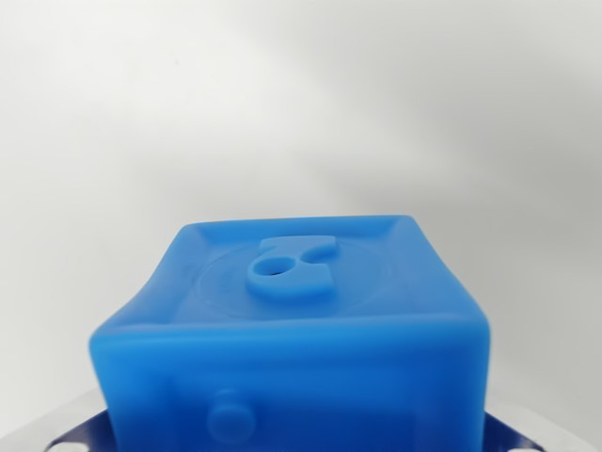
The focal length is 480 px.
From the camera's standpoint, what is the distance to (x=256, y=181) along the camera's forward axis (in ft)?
0.688

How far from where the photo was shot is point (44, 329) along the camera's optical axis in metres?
0.230

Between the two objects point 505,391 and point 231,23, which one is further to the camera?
point 505,391

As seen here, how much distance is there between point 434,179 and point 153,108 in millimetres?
124

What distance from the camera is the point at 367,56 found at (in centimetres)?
19.5

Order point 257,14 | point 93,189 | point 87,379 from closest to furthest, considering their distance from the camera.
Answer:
1. point 257,14
2. point 93,189
3. point 87,379

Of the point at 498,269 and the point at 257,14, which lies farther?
the point at 498,269

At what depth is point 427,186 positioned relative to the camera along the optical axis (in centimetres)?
21.0

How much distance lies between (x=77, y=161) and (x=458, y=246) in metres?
0.173

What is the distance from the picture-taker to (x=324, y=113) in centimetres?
20.1

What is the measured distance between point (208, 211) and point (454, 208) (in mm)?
110

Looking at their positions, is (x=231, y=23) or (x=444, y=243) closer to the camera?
(x=231, y=23)

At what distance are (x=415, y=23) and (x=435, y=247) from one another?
9.6 centimetres

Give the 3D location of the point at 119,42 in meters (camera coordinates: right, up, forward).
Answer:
(-0.076, 0.075, 0.194)

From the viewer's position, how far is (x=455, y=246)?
0.714ft

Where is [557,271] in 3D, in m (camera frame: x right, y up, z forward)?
(0.115, -0.020, 0.221)

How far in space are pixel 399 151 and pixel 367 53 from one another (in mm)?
42

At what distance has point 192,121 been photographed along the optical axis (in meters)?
0.203

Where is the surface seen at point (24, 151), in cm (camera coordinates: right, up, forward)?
(-12.2, 3.3, 20.6)

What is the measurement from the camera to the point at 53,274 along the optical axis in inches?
8.74

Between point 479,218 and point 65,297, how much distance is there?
0.194 metres

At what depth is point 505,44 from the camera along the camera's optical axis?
0.194m

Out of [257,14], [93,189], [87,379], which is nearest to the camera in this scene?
[257,14]
